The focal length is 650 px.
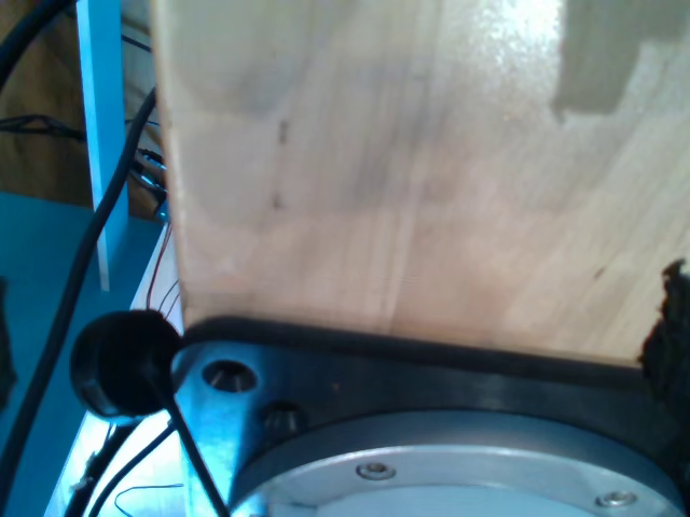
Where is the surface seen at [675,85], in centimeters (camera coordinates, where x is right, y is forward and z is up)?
(4.7, 9.4, 2.5)

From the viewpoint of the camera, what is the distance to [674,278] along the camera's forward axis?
0.121 metres

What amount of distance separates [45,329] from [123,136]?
31.3 centimetres

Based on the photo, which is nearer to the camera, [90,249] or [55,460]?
[55,460]

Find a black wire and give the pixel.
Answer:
(71, 292)

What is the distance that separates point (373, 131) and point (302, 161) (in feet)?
0.042

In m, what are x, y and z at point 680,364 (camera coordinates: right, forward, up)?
(0.063, 0.123, -0.019)

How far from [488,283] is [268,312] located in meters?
0.044

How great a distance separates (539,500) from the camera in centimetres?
14.3

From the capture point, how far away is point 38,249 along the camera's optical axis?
1057mm

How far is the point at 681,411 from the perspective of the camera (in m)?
0.123

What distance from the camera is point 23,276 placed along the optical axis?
3.381 ft

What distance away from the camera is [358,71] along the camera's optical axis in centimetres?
9.6

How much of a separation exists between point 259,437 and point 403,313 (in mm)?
50

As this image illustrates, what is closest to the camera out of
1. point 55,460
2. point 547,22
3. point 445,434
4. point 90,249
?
point 547,22

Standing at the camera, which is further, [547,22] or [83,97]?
[83,97]

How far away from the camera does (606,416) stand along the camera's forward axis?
0.141 m

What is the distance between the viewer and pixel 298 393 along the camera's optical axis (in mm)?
143
